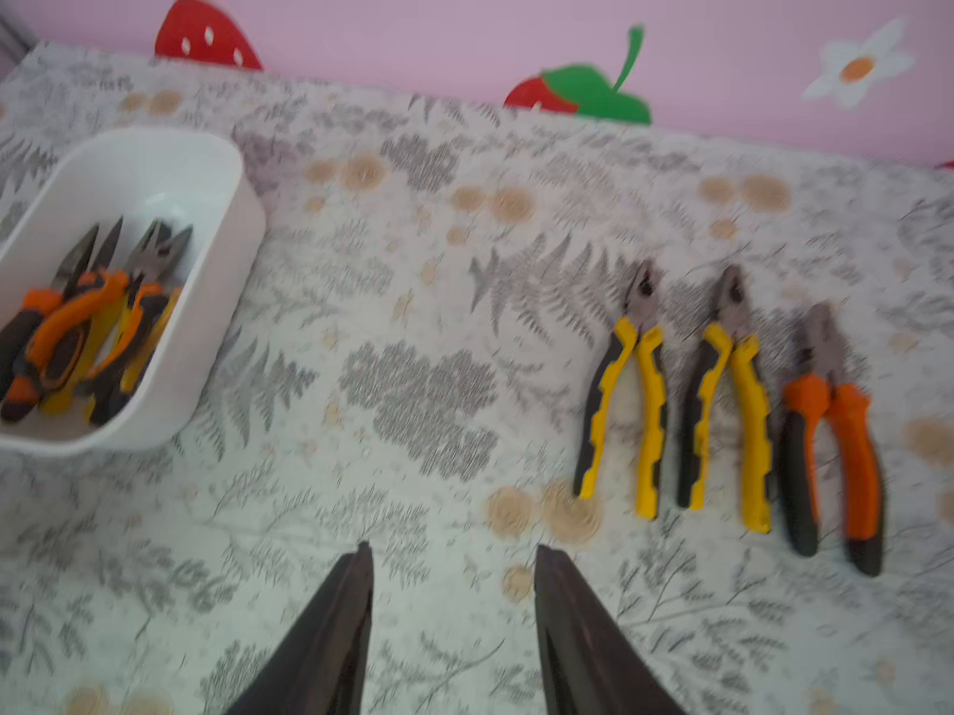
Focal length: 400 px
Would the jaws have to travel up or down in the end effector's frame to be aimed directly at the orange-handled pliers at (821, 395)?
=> down
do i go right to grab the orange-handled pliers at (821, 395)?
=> yep
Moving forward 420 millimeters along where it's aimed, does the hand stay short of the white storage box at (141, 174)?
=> nope
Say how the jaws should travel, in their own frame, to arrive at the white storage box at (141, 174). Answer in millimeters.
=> left by 277 millimeters, then up by 59 millimeters, then forward by 321 millimeters
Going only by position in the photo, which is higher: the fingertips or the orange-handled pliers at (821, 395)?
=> the orange-handled pliers at (821, 395)
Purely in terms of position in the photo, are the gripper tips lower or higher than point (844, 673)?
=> higher
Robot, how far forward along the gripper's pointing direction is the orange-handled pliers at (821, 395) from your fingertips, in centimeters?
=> around 16.2 centimeters
